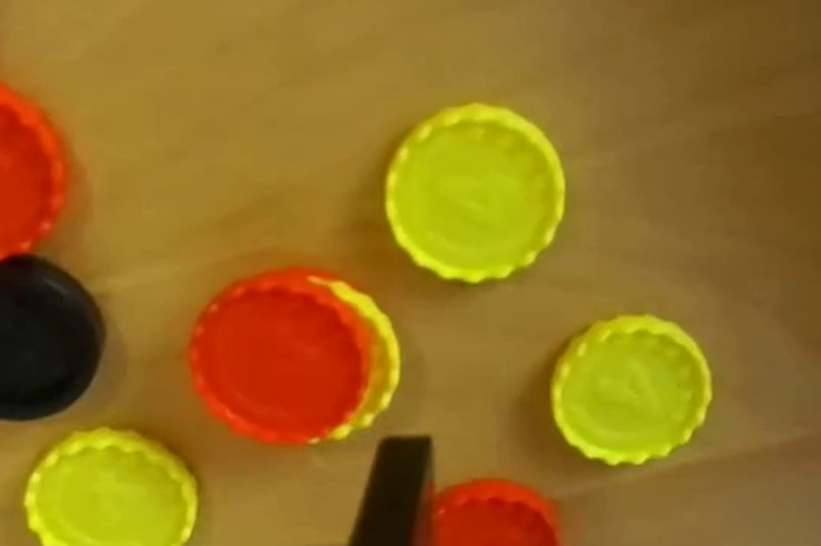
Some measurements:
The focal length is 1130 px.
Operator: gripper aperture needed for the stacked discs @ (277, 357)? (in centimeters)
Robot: 3.7 cm
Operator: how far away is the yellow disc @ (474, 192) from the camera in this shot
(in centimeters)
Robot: 20.0 cm
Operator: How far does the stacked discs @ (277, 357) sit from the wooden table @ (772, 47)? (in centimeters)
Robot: 10.3 cm
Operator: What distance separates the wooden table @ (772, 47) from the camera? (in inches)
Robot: 7.8 in
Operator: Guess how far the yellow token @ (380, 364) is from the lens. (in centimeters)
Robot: 20.8 cm
